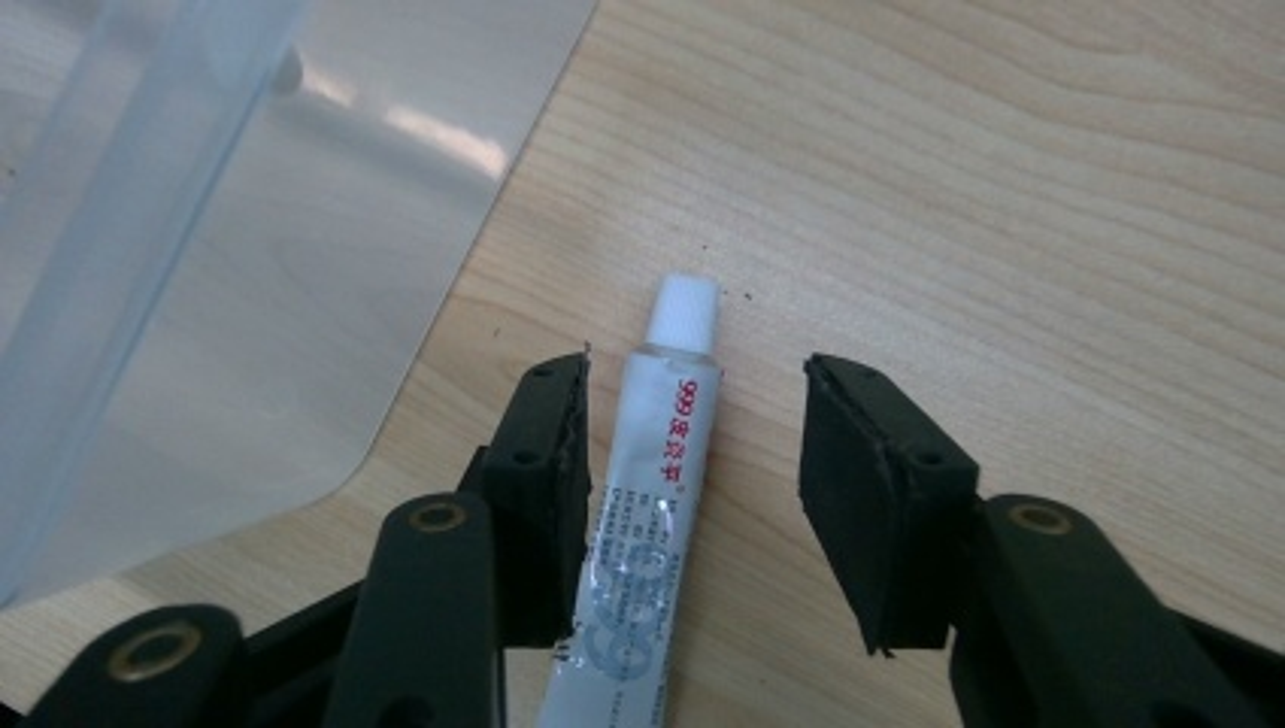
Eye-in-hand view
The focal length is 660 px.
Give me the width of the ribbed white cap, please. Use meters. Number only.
0.015
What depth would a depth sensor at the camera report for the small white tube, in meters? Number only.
0.135
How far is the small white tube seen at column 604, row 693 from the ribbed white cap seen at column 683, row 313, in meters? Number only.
0.083
